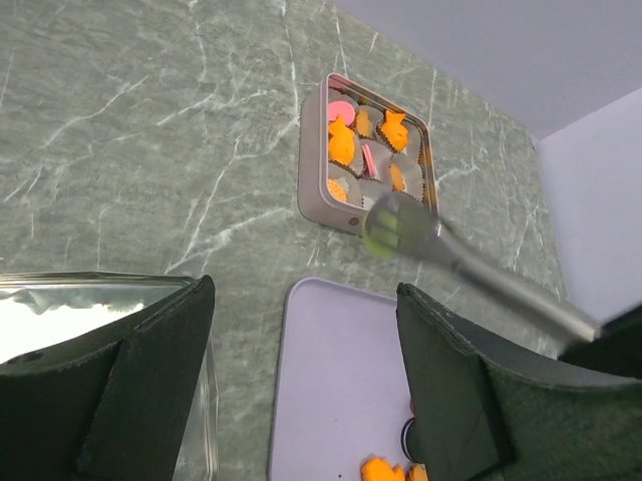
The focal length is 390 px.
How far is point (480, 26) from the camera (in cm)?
67.8
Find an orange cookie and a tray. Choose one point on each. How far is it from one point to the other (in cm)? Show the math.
Orange cookie: at (393, 129), depth ≈ 55.2 cm
Tray: at (342, 411), depth ≈ 40.5 cm
Gap across the image ≈ 34.4 cm
Depth gap = 55.2 - 40.5 = 14.7 cm
Distance = √(gap across the image² + depth gap²) = √(34.4² + 14.7²) = 37.4 cm
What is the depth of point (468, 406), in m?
0.08
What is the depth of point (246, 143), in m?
0.45
